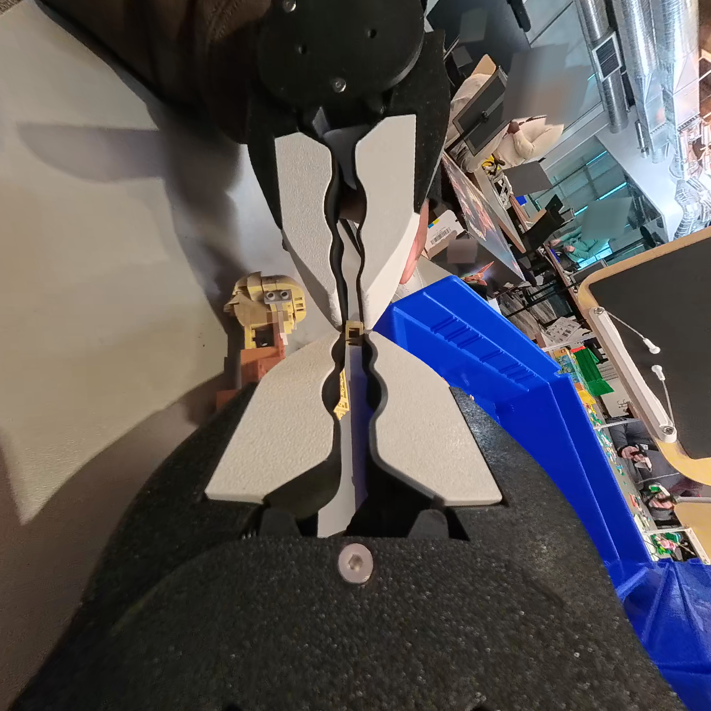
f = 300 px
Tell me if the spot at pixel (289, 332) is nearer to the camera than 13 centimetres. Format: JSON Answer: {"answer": false}
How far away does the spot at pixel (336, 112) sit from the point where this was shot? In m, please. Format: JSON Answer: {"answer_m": 0.137}
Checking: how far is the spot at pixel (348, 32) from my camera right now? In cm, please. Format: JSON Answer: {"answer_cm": 12.6}
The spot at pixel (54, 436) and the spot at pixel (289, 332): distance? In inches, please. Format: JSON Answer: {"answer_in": 4.7}
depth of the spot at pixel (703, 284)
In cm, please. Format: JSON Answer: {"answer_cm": 43.1}
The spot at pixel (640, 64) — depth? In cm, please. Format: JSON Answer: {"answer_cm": 406.4}
